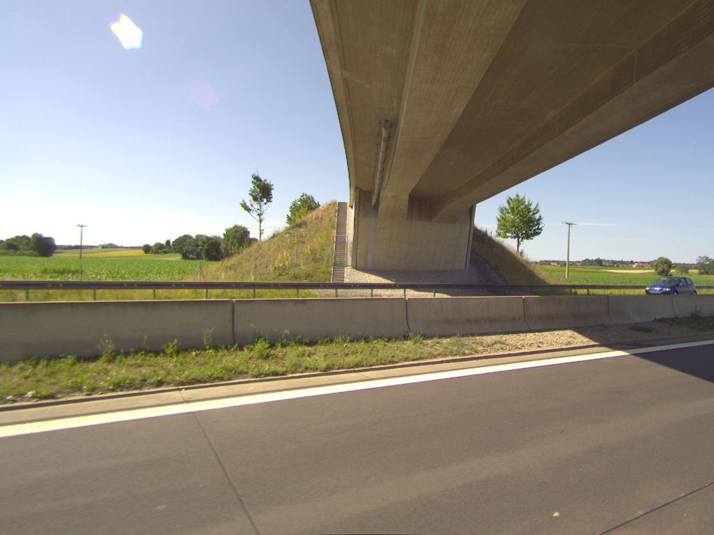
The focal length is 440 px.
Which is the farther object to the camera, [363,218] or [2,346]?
[363,218]

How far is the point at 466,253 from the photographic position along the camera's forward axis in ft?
119

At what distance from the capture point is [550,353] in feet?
26.6

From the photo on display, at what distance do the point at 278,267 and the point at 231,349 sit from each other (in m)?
24.1

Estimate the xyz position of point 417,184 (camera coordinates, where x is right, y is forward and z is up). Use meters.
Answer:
(3.91, 28.33, 5.19)

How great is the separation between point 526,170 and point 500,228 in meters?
26.3

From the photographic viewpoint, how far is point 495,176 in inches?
817

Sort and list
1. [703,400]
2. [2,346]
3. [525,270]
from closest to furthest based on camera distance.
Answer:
[703,400], [2,346], [525,270]

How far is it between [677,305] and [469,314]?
9401 mm

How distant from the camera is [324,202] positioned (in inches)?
1553

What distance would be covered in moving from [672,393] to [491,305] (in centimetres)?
488

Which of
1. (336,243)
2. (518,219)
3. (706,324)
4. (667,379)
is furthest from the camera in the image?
(518,219)

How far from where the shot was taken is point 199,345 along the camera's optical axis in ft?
22.6

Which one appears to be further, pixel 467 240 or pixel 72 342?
pixel 467 240

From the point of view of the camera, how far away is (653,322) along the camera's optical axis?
1246 cm

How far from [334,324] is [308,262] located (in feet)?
76.8

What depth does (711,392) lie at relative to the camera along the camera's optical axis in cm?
553

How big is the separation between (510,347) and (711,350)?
4061 millimetres

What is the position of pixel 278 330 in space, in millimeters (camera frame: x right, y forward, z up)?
(-1353, 7612, -1034)

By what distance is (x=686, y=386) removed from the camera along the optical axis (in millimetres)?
5805

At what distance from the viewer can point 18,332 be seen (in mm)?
5985

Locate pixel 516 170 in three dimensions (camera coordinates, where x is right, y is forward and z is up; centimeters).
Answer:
(706, 1927, 412)
